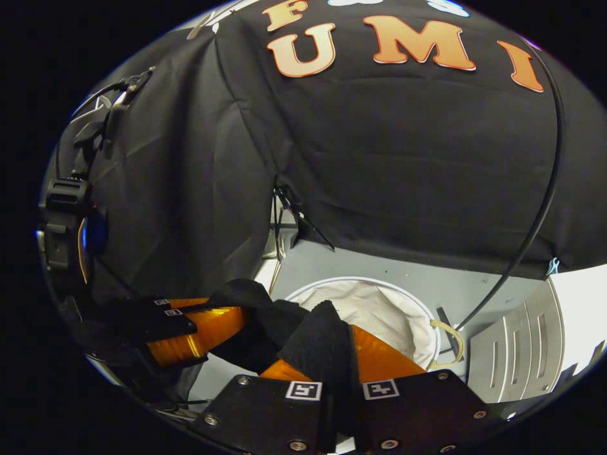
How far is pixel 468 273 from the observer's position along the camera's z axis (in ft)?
2.464

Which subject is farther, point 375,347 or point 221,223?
point 221,223

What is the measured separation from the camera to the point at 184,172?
81.1cm

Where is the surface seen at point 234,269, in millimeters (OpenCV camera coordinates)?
(-387, 256, 1072)

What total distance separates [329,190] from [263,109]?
22.63 inches

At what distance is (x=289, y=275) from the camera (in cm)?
103.4

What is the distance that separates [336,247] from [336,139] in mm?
630

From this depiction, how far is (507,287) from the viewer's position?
619 mm

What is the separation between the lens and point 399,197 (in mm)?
785

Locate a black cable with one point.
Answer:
(544, 209)

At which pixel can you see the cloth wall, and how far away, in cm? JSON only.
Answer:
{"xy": [411, 158], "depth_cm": 66.6}

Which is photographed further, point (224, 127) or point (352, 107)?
point (224, 127)

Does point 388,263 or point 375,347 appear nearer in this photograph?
point 375,347

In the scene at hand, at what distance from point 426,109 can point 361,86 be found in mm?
259

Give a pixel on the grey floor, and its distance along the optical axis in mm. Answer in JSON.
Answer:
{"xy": [392, 266], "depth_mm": 923}

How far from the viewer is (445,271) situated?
0.812 meters

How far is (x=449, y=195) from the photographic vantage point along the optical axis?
661 millimetres

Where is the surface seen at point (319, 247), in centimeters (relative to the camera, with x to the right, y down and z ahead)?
(8.8, 12.4, 113.9)

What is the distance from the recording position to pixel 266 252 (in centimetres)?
113.1

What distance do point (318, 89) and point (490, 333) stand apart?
1250 millimetres
